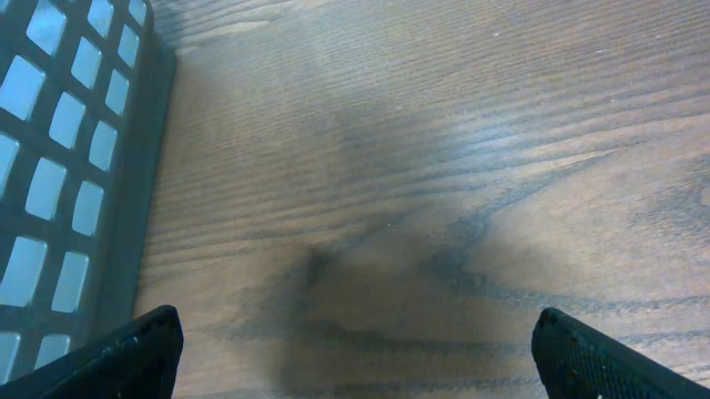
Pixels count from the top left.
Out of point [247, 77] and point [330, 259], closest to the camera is point [330, 259].
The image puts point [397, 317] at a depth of 17.5 cm.
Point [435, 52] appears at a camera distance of 23.0 cm.
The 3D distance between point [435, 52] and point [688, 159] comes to 14.5 cm.
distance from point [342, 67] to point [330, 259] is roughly 13.1 cm
